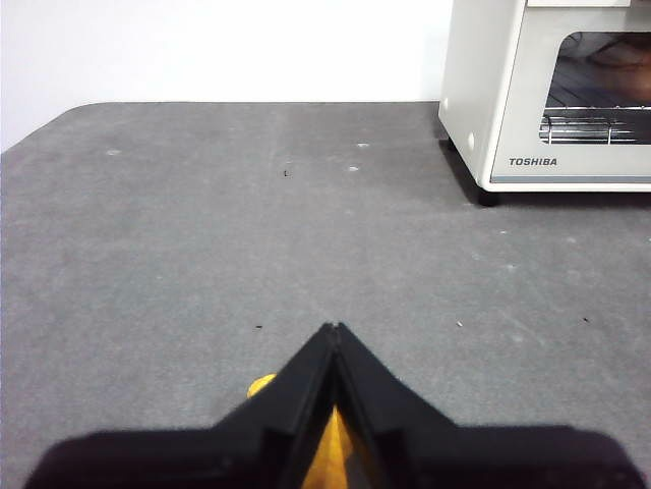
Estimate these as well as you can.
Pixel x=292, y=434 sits 74 mm from the camera.
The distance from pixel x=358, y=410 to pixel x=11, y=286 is 357 mm.
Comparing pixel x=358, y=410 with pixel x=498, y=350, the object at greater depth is pixel x=498, y=350.
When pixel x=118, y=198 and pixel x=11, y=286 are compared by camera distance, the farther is pixel x=118, y=198.
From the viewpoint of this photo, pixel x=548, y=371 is 274 mm away.
